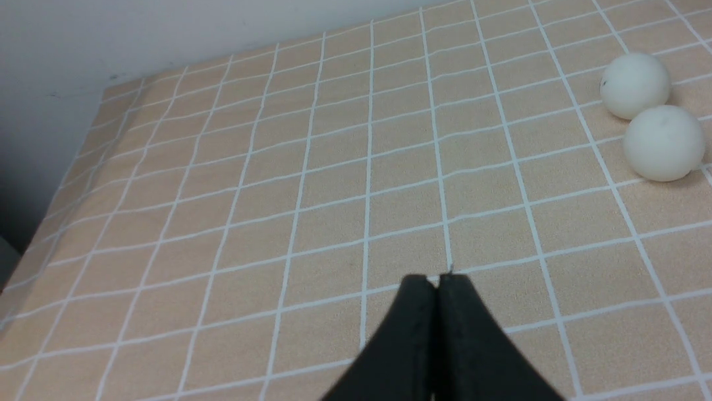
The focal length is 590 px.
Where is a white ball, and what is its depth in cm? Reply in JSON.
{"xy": [662, 138], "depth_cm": 29.7}
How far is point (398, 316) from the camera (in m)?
0.097
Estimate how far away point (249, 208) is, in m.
0.395
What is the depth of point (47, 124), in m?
0.637
